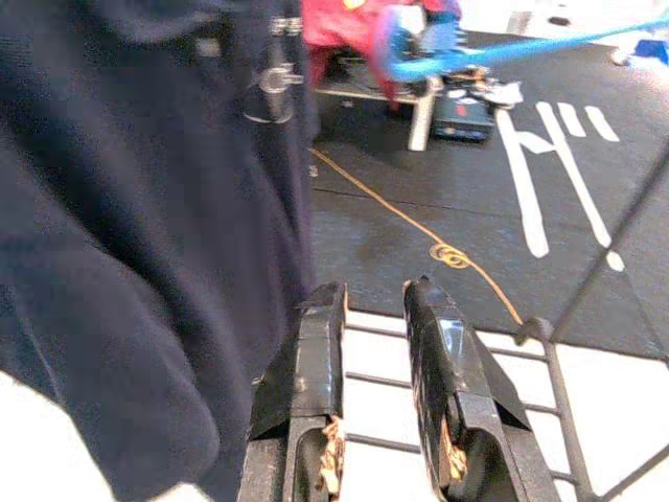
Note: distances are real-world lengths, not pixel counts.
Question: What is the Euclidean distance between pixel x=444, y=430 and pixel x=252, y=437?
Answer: 3.1 cm

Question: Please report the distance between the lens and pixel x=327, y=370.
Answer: 7.0 cm

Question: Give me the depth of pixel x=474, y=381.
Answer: 6.9 cm

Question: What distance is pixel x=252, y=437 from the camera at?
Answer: 6.6 cm

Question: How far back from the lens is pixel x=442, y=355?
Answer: 7.5 cm

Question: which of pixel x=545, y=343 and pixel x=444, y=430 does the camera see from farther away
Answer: pixel x=545, y=343

